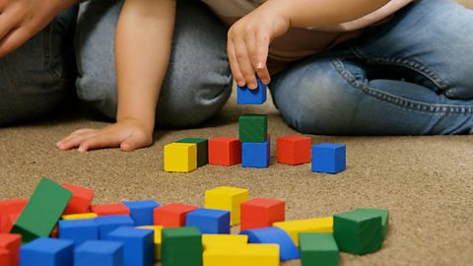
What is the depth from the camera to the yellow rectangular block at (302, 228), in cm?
107.1
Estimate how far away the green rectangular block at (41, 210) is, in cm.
105.0
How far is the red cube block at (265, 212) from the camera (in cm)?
109.0
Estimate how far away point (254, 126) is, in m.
1.325
